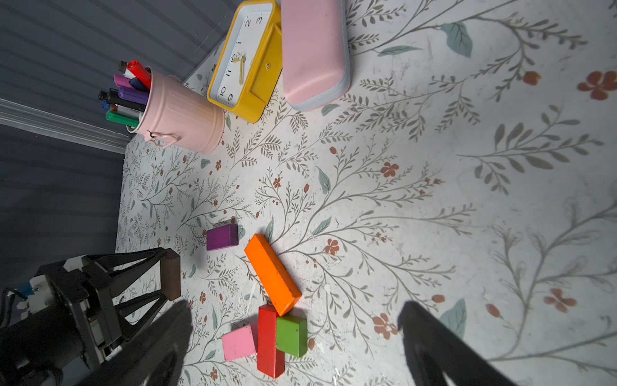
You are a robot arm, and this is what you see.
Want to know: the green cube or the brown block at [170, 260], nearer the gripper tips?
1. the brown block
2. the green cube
2. the green cube

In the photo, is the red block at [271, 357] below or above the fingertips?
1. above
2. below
2. below

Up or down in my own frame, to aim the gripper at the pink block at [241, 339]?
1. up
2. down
2. down

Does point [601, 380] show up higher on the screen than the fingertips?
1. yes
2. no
2. no

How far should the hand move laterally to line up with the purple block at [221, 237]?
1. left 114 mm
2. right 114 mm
1. left 114 mm

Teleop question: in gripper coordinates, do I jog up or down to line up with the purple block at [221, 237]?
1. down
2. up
1. down

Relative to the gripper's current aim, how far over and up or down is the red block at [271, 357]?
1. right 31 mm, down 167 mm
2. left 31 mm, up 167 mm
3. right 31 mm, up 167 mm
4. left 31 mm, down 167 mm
4. left 31 mm, down 167 mm

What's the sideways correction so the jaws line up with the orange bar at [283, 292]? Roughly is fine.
left 18 mm

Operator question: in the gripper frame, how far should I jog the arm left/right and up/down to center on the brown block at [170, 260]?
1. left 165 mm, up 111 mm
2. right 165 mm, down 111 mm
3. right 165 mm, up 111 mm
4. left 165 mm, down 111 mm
4. left 165 mm, down 111 mm

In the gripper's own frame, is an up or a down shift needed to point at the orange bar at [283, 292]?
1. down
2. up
1. down

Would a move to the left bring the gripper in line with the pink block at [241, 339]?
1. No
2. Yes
2. Yes

